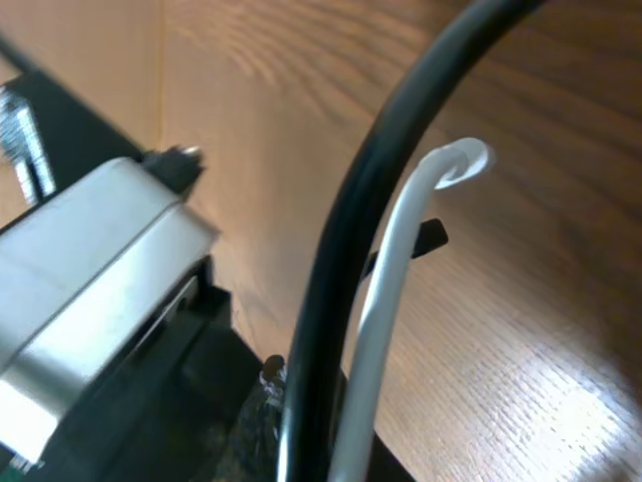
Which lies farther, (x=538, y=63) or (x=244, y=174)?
(x=244, y=174)

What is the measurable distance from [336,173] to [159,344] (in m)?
0.187

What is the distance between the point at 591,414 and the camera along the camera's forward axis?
0.151 meters

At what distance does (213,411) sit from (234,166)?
1.223 ft

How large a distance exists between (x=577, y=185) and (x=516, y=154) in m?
0.026

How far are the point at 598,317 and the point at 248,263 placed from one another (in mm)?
338

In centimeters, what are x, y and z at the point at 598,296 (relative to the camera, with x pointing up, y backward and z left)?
(-1.8, -14.6, -9.0)

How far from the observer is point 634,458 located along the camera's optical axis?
0.140m

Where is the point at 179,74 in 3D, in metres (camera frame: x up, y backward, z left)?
(0.259, -0.658, 0.220)

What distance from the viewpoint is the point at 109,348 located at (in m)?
0.060

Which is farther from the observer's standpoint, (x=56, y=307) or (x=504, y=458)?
(x=504, y=458)

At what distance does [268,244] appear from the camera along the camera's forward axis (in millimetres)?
393

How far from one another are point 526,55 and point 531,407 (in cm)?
13.1

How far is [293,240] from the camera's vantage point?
1.128 ft

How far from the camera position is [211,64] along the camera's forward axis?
504 millimetres

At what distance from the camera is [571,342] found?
0.507 ft

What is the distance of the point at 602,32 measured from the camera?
0.139 m

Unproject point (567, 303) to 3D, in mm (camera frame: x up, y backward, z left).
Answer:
(-21, -155, -85)

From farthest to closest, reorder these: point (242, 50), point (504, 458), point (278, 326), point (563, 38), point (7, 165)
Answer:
point (7, 165), point (242, 50), point (278, 326), point (504, 458), point (563, 38)

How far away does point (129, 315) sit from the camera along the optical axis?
0.063 m

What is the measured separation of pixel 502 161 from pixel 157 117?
0.781m

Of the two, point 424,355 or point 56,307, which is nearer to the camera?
point 56,307

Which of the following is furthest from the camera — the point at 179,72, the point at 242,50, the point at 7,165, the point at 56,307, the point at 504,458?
the point at 7,165
